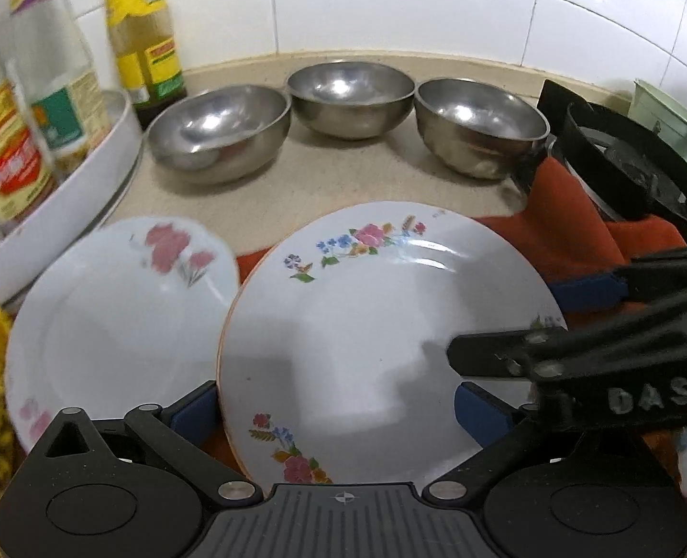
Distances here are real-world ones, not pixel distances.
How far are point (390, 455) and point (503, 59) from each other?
1.503 ft

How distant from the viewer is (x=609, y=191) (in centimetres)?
20.8

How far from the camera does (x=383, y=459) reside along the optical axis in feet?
0.410

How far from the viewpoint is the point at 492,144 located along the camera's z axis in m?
0.214

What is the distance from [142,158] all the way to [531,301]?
33.3cm

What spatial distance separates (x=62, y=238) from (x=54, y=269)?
24 millimetres

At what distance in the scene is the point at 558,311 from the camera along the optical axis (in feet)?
0.496

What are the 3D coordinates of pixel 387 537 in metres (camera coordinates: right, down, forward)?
(0.007, 0.041, 0.046)

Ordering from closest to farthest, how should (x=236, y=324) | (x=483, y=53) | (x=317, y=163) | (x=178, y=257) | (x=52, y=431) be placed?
(x=52, y=431), (x=236, y=324), (x=178, y=257), (x=317, y=163), (x=483, y=53)

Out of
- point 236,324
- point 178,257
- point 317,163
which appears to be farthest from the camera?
point 317,163

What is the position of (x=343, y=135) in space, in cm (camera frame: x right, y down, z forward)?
(0.0, -11.3, 26.6)

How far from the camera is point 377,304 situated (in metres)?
0.166

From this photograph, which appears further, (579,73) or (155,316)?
(579,73)

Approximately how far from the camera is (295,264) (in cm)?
16.4

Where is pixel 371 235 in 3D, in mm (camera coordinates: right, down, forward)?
(14, -22, 178)

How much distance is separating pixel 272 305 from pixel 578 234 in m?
0.179

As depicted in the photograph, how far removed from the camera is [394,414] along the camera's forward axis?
0.138 metres

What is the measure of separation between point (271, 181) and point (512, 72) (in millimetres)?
337

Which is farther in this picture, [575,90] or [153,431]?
[575,90]

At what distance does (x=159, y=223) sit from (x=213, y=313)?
0.086 meters

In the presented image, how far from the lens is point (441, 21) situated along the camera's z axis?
1.060 ft

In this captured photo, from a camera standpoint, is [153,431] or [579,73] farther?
[579,73]

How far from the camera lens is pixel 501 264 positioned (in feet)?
0.555
